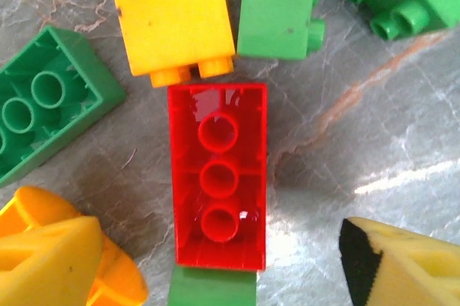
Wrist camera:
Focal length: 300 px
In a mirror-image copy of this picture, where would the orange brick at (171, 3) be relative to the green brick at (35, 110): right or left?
left
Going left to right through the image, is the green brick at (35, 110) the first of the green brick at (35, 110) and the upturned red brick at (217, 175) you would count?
yes
